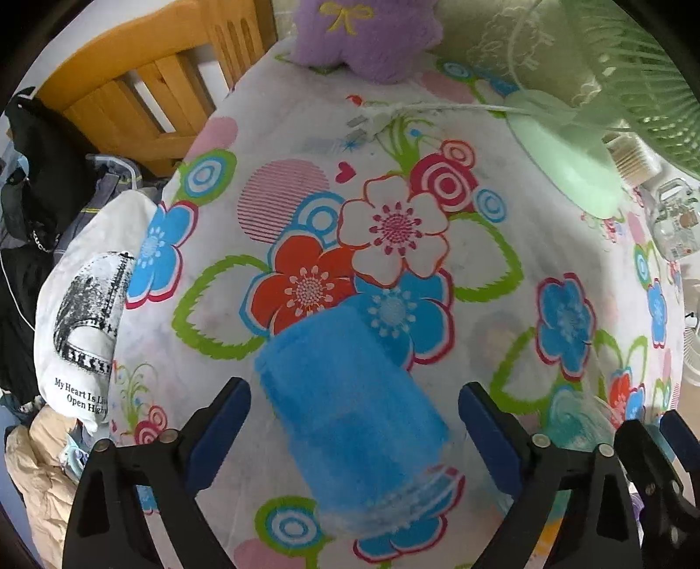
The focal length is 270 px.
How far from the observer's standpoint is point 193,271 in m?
0.15

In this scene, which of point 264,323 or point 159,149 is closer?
point 264,323

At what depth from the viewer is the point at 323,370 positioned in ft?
0.47

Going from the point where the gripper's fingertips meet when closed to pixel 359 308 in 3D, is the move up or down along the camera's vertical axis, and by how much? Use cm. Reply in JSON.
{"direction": "up", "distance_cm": 3.3}

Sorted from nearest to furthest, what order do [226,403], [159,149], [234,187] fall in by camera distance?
1. [226,403]
2. [234,187]
3. [159,149]

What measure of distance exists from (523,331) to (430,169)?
0.424 feet

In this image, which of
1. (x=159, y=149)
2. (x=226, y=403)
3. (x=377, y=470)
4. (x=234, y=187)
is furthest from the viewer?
(x=159, y=149)

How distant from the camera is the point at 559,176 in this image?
170mm

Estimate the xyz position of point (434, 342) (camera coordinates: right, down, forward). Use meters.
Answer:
(0.047, 0.021, 0.150)

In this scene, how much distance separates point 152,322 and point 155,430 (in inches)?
2.91

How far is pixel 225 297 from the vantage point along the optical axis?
0.15 m

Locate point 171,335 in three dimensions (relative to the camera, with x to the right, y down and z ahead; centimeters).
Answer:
(-11.5, 1.9, 14.2)

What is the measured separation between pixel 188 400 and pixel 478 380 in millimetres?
179

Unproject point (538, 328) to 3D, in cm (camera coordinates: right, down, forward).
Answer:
(12.9, 1.6, 15.4)

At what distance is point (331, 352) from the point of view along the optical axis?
0.473 ft

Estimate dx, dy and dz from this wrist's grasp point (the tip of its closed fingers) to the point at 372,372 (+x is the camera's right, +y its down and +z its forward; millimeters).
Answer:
(11, 2, 14)

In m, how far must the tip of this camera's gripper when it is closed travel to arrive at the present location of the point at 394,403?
0.03

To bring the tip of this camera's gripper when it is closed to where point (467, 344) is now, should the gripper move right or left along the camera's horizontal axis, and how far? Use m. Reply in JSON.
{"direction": "right", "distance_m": 0.069}

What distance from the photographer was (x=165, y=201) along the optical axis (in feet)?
0.51

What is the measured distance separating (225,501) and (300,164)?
0.23m

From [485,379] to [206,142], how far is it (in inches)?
10.64

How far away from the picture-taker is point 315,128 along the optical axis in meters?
0.17

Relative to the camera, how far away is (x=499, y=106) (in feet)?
0.62

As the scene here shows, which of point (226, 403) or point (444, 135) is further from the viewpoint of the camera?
point (444, 135)

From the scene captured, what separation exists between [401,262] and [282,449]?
0.13m

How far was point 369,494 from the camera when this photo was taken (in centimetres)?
13.3

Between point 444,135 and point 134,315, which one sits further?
point 444,135
